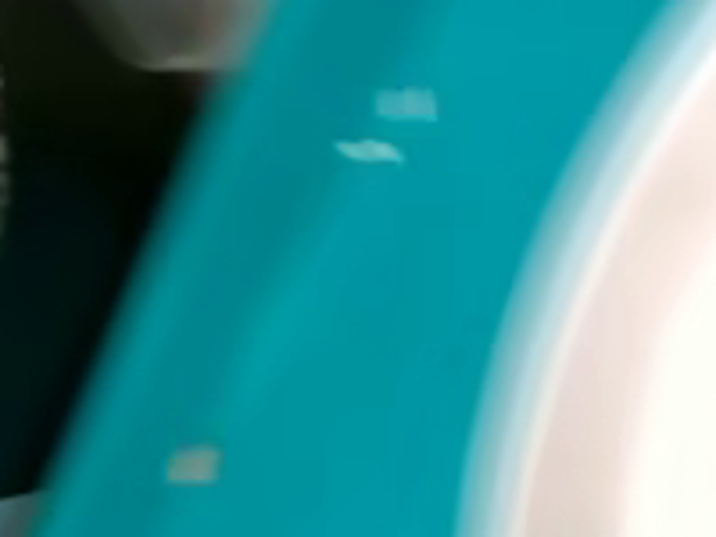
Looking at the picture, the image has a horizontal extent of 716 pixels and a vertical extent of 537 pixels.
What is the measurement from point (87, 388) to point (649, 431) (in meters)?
0.120

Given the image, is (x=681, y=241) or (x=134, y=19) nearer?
(x=681, y=241)

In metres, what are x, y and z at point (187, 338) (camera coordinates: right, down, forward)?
(-0.026, 0.011, 0.200)

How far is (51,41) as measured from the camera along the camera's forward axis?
20.2 cm

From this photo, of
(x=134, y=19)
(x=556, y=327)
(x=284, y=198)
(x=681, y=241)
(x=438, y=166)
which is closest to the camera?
(x=681, y=241)

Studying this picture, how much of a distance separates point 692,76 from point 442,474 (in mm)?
67

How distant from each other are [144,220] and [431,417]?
0.210 ft

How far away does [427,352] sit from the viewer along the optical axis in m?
0.166

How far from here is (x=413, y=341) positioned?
168 mm

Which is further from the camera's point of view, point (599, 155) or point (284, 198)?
point (284, 198)

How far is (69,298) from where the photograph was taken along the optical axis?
20.4cm

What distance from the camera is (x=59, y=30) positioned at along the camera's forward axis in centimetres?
20.5

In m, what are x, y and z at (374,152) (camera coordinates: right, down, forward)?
(0.003, -0.017, 0.177)

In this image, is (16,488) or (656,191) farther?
(16,488)

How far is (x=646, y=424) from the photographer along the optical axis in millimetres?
125

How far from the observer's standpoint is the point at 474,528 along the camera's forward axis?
15.7cm

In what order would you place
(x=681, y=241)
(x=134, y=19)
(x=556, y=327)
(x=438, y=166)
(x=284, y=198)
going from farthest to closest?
(x=134, y=19) > (x=284, y=198) > (x=438, y=166) > (x=556, y=327) > (x=681, y=241)

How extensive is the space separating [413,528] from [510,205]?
49mm

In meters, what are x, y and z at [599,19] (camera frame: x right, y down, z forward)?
(0.030, -0.031, 0.143)

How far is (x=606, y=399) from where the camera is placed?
0.132 m

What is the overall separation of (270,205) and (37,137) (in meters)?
0.036

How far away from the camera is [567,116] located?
0.147 meters
